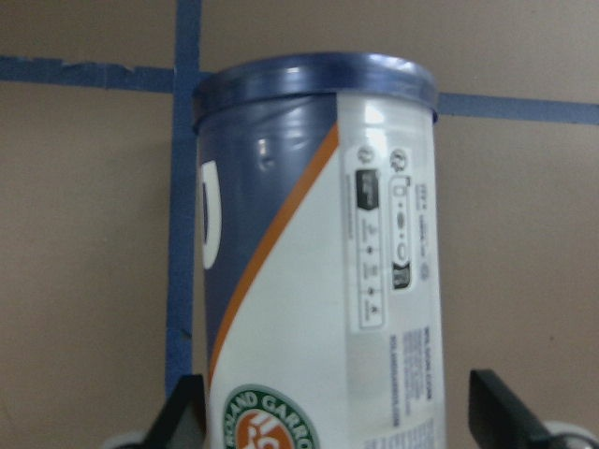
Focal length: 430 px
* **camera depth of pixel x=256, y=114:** 4 in.
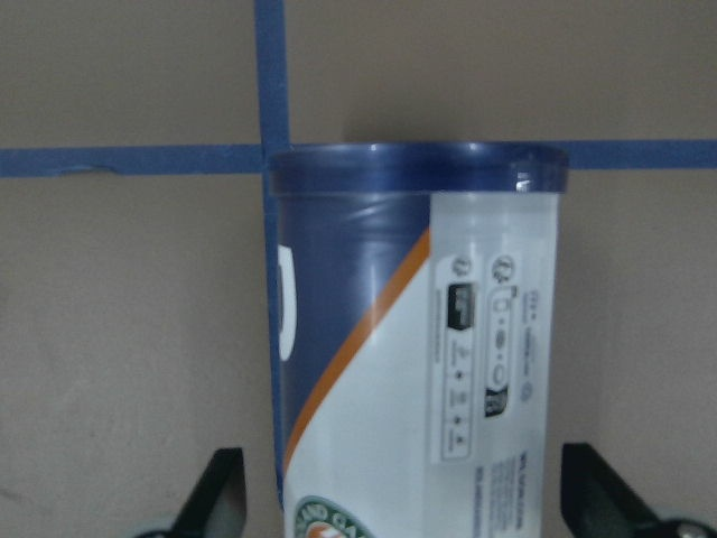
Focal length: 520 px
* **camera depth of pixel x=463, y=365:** 4 in.
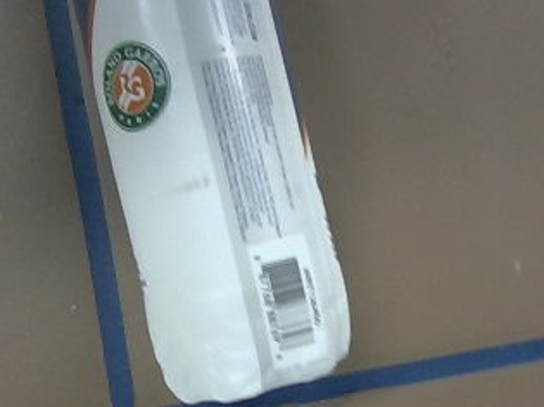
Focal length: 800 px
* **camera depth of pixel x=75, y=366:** 13 in.
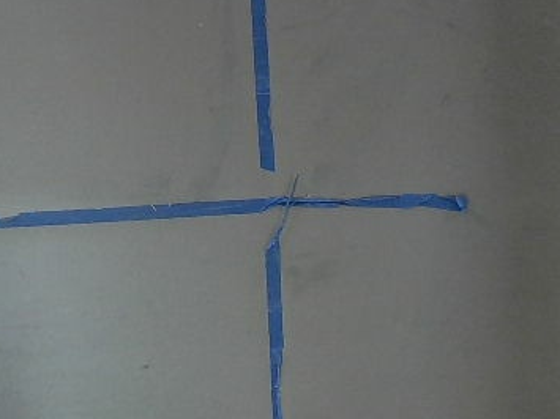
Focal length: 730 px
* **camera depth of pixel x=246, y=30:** 20 in.
